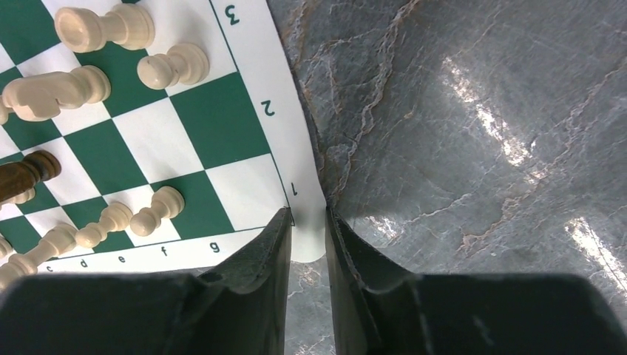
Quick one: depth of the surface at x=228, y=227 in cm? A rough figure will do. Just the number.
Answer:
17
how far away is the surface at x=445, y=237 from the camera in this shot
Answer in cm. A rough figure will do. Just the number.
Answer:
14
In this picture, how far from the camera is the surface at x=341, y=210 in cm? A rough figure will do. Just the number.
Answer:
15
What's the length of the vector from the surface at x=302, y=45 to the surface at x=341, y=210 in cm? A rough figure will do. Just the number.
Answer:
7
